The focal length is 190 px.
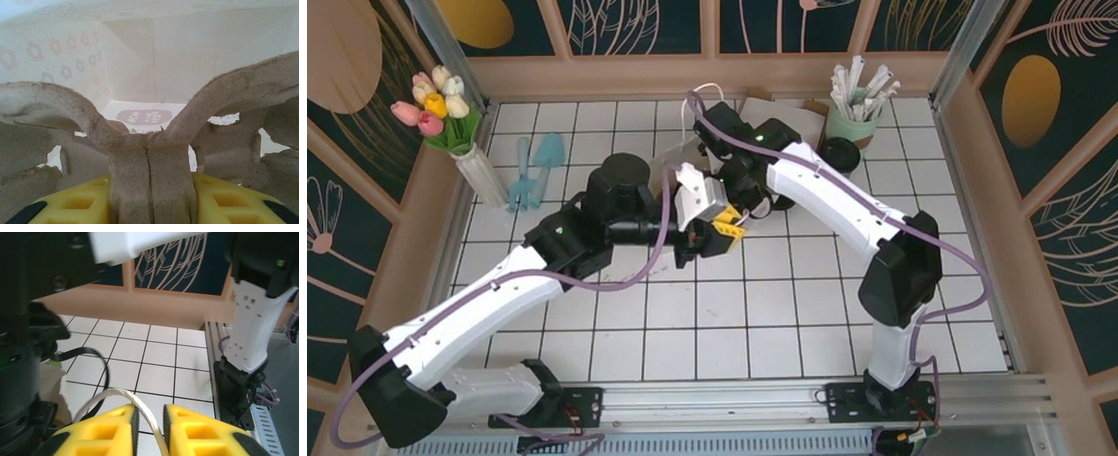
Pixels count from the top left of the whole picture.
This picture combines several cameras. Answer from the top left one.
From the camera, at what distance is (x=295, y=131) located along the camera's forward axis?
9.9cm

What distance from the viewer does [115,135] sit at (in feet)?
0.220

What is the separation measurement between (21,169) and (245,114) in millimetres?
130

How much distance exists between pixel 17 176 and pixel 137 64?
21.7cm

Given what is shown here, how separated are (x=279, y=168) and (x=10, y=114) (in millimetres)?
144

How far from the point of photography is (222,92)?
0.066m

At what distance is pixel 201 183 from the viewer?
0.075 m

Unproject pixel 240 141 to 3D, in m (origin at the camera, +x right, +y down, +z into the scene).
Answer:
(0.052, 0.016, 0.104)

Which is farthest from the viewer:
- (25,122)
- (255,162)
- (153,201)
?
(255,162)

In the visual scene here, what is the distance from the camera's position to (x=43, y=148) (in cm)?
11.0

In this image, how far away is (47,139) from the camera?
109 millimetres

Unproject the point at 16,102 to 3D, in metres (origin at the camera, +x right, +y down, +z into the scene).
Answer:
(-0.052, -0.005, 0.071)

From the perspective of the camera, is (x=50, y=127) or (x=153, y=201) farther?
(x=50, y=127)

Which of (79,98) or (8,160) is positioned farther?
(8,160)

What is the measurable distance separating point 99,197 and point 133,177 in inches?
0.56

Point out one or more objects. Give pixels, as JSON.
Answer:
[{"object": "white paper bag", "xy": [196, 51]}]

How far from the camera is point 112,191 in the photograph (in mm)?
64

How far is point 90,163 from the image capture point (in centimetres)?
11.1
